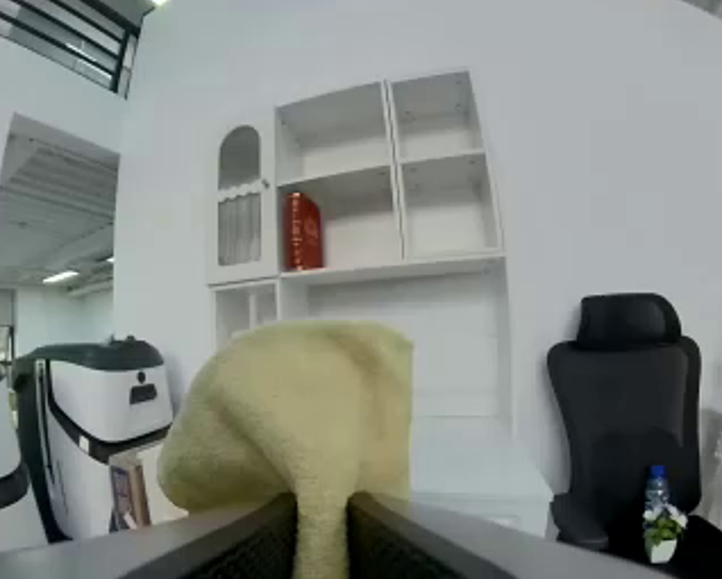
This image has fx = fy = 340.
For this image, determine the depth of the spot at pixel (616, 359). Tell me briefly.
36.7 inches or so.
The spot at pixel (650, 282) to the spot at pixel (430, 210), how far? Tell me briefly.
My estimate is 31.7 inches.
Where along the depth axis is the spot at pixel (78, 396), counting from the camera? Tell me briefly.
39.9 inches.
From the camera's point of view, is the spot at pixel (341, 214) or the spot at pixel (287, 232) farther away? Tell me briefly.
Looks like the spot at pixel (341, 214).
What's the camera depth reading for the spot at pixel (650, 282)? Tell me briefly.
It's 38.9 inches away.
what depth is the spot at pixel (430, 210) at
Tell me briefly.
49.0 inches from the camera.
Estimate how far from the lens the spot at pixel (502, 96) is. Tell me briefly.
Maybe 47.0 inches.
